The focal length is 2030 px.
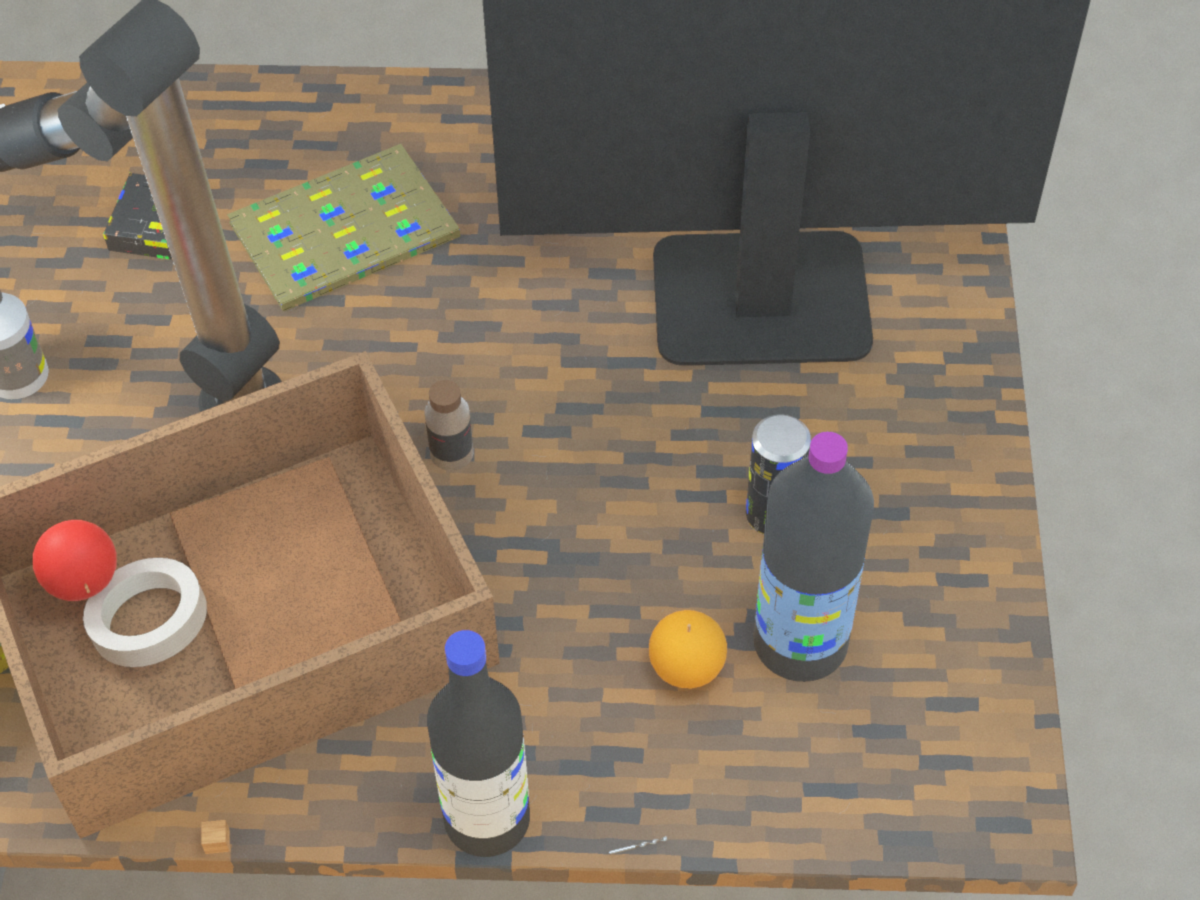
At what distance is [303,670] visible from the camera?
1.728 m

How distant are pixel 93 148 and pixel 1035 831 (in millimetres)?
1050

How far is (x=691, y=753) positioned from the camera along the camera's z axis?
1812 millimetres

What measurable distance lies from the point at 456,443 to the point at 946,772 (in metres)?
0.555

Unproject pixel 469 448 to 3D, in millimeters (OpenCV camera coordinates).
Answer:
(-127, -1, 1979)

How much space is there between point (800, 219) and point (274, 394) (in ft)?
1.739

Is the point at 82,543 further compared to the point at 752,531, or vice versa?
the point at 752,531

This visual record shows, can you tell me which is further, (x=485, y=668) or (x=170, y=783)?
(x=170, y=783)

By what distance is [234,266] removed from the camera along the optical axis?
2.141m

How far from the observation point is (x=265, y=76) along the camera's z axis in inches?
90.60

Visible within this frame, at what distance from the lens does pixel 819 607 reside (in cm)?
174.3

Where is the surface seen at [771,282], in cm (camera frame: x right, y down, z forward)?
(17.2, -16.8, 203.8)

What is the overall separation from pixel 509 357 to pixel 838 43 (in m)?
0.482

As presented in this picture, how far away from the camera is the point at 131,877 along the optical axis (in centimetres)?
275.1

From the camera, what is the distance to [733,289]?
6.902 feet

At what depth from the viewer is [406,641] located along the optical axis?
1.760m

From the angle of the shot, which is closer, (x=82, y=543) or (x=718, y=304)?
(x=82, y=543)
